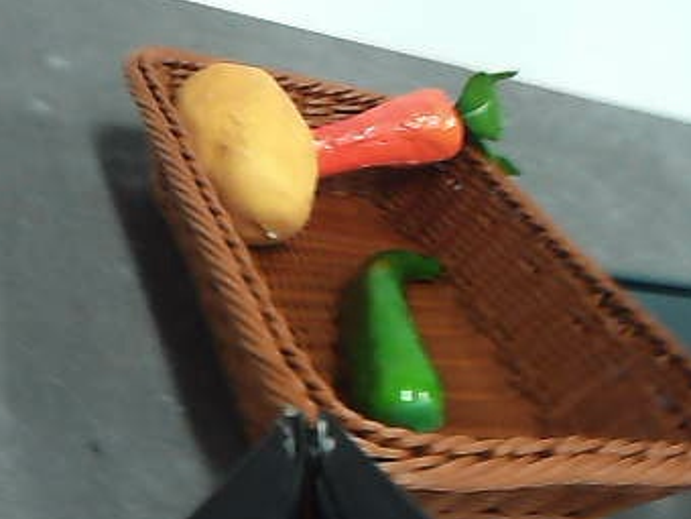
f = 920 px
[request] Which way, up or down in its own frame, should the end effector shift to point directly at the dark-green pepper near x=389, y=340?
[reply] down
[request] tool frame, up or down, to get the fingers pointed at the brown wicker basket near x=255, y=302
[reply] down
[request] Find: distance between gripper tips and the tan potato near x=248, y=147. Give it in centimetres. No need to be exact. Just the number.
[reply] 27
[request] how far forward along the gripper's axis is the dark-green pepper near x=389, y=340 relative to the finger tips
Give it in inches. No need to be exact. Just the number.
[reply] 8
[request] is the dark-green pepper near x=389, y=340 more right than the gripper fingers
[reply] Yes.
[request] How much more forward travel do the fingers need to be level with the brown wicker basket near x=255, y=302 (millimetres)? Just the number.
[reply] 155
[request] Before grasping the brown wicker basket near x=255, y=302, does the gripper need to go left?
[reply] Yes.
